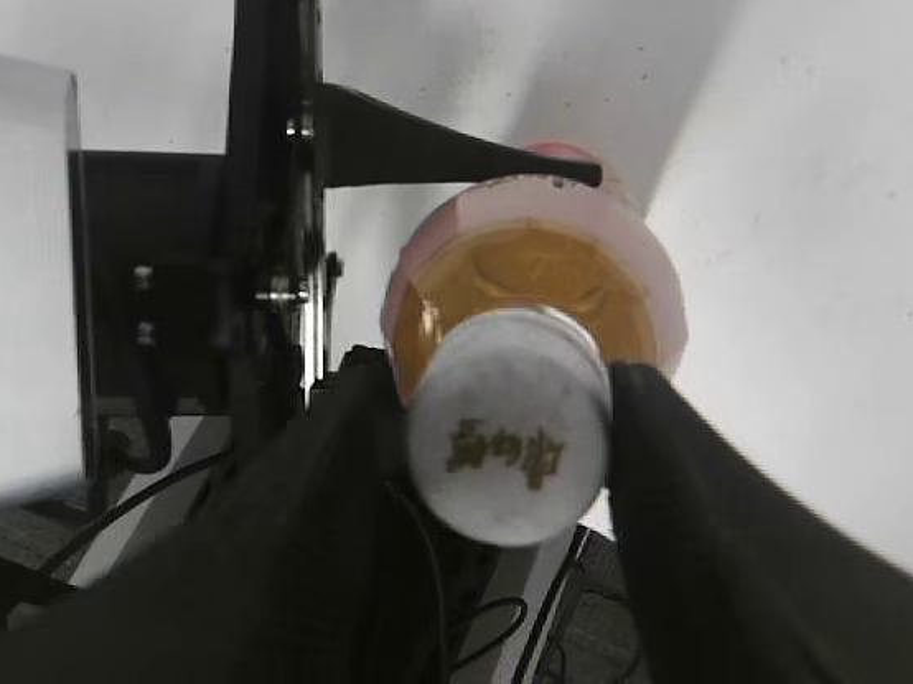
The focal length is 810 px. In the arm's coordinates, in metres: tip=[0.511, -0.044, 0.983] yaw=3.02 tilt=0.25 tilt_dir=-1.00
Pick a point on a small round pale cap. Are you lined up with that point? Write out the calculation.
Small round pale cap: at (511, 422)
Spot straight below the gripper: (494, 428)
Gap right in the picture ≈ 0.003 m
Gap up in the picture ≈ 0.004 m
Picture right, in the arm's axes = (cos(yaw), sin(yaw)) = (cos(3.02), sin(3.02)) = (-0.993, 0.121)
Picture up, in the arm's axes = (-sin(yaw), cos(yaw)) = (-0.121, -0.993)
Move = gap right · picture right + gap up · picture up = 0.003 · (-0.993, 0.121) + 0.004 · (-0.121, -0.993) = (-0.003, -0.004) m
Target = tip + move = (0.511, -0.044) + (-0.003, -0.004) = (0.508, -0.048) m
Distance to move = √((-0.003)² + (-0.004)²) = 0.005 m
Lined up (within 0.02 m)? 0.005 < 0.02, so yes
